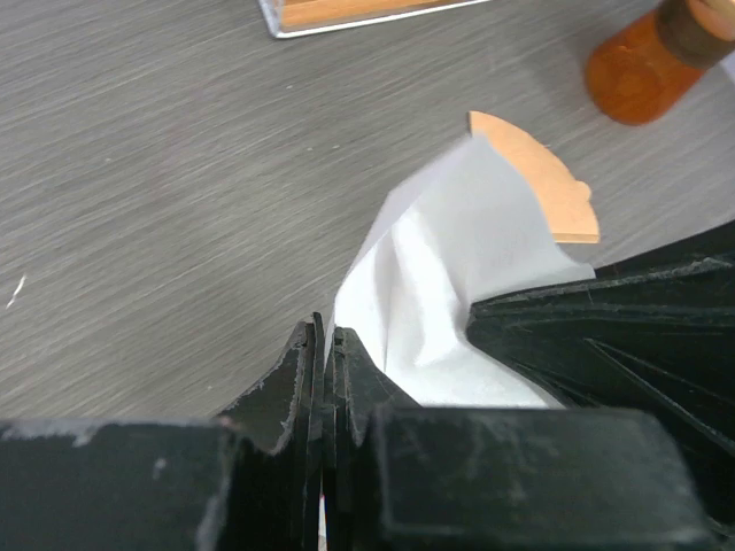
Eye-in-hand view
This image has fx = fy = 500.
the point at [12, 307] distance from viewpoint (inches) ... 12.6
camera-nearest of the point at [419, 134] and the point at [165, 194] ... point at [165, 194]
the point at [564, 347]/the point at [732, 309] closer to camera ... point at [732, 309]
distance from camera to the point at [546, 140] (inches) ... 18.0
